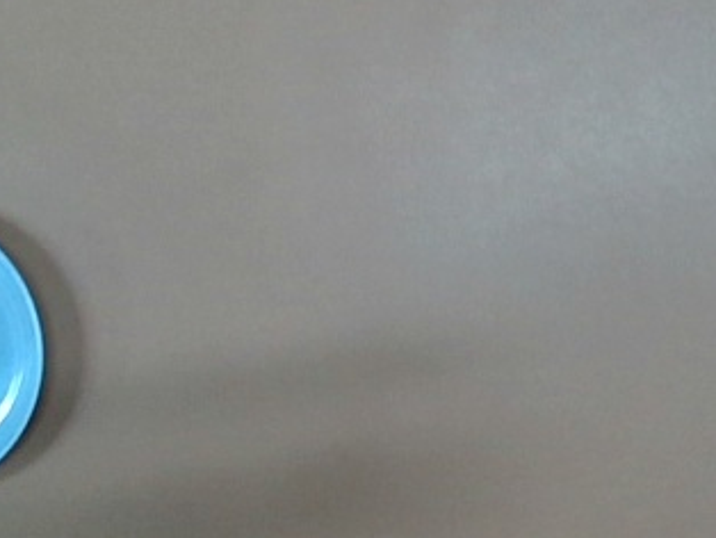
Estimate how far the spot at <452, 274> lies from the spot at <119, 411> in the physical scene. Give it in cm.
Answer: Approximately 24.6 centimeters.
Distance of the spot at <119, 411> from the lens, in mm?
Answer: Approximately 616 millimeters.
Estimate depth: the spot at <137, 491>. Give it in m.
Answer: Approximately 0.618 meters.
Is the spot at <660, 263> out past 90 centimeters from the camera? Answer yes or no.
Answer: No.
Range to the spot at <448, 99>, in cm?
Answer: Approximately 57.7 centimeters.
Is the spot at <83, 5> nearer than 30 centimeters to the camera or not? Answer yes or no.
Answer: No.
